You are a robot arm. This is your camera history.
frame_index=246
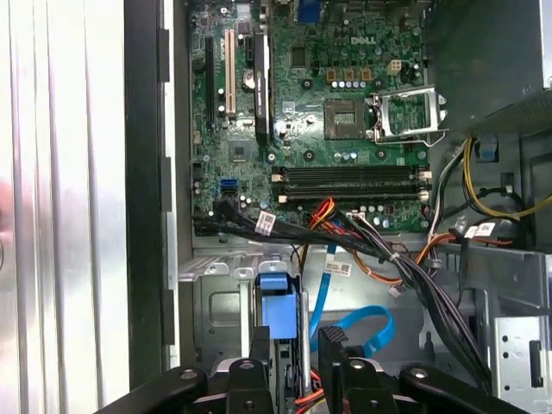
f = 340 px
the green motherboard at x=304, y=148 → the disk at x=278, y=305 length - 19 centimetres
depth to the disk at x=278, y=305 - 21 centimetres
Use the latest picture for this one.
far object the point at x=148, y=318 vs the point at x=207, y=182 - the point at x=207, y=182
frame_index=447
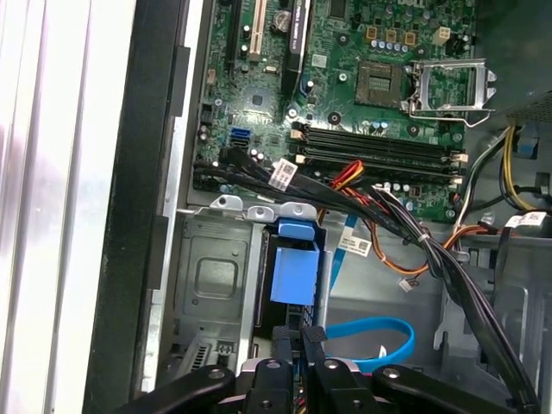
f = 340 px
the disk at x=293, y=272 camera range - 16 centimetres
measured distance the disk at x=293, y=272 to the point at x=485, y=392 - 21 centimetres
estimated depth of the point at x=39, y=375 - 31 centimetres
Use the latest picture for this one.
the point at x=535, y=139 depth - 33 centimetres
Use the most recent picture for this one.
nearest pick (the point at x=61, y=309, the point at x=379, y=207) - the point at x=379, y=207
